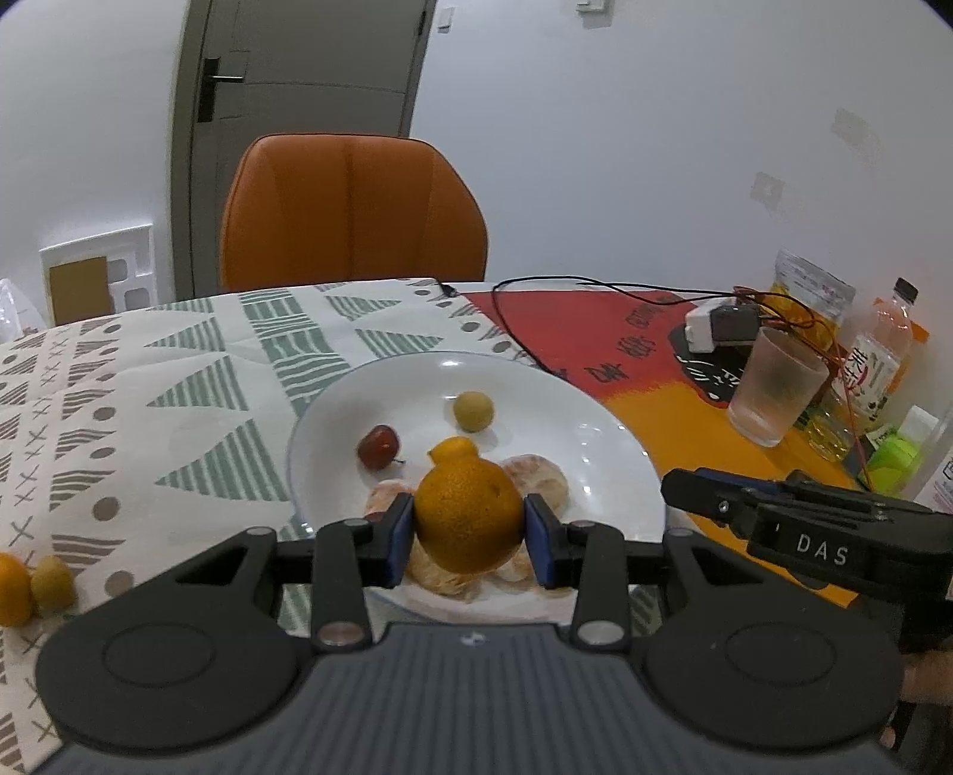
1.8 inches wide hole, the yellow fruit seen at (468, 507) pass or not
Yes
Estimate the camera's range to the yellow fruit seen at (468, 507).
5.2 inches
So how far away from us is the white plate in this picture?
12.1 inches
